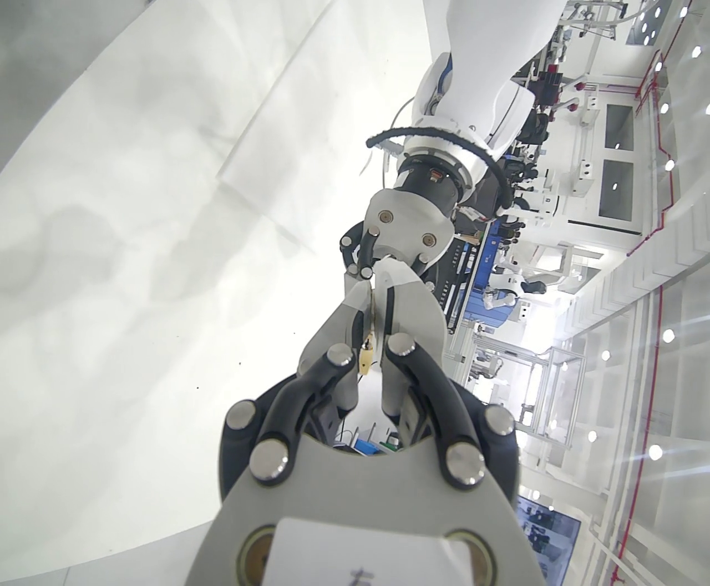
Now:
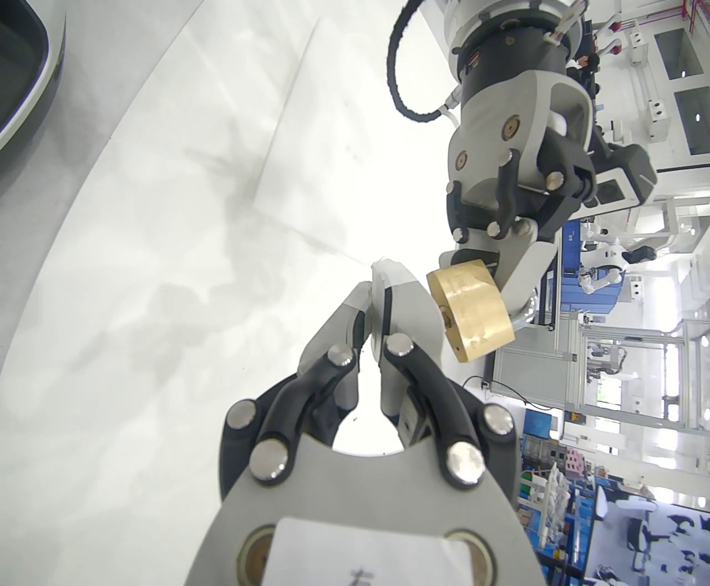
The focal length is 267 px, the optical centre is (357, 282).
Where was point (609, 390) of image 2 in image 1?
[483, 390]
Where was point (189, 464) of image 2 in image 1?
[113, 425]
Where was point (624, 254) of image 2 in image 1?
[523, 284]
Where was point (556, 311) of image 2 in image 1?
[459, 317]
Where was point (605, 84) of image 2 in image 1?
[554, 133]
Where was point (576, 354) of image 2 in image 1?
[465, 357]
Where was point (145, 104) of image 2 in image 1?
[134, 43]
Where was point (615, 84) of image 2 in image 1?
[562, 136]
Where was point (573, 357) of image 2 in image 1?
[462, 359]
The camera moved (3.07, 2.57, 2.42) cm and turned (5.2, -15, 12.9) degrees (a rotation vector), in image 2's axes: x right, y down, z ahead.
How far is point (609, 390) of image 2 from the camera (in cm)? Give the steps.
Match in image 1: (483, 390)
Lens distortion: too large to triangulate
Depth by eye ≈ 289.3 cm
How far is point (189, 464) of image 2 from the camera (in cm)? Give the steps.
Match in image 1: (113, 425)
Lens distortion: too large to triangulate
Depth by eye ≈ 23.3 cm
